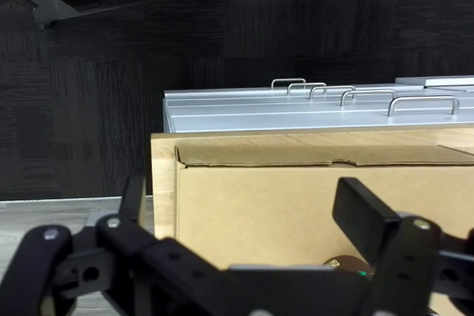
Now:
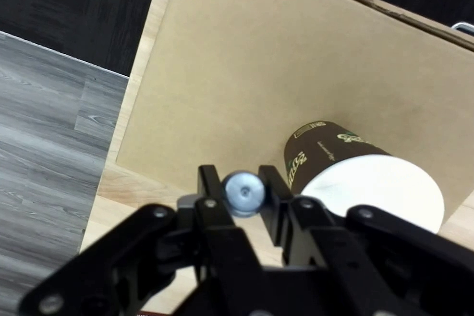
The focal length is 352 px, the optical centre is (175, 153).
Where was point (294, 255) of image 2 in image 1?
on the gripper
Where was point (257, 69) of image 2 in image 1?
[265, 240]
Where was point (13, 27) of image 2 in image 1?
[11, 193]
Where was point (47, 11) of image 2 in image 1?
[37, 169]
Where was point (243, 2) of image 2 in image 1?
[235, 199]
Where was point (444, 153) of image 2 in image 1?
hidden
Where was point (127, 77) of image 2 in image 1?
hidden
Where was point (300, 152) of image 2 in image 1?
hidden
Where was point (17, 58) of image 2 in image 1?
[22, 218]
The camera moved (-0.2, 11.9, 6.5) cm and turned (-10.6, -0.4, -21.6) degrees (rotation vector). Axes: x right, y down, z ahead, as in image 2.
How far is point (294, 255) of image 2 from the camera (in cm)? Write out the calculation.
Same point in image 1: it moves with the camera, so can't triangulate
Depth by eye ≈ 12.2 cm
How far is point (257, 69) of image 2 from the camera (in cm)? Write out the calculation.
Same point in image 1: (265, 240)
Lens distortion: small
Without the rotation = (265, 240) rotated by (10.6, 0.4, 21.6) degrees = (239, 201)
Shift in y = 201 − 69 = 132 px
Pixels from centre = 201 − 153 = 48 px
Depth = (focal length × move down − pixels from centre × move ahead) ÷ shift = (352 × 11.9 − 48 × 6.5) ÷ 132 = (4188.8 − 312) ÷ 132 = 3876.8 ÷ 132 = 29.4 cm
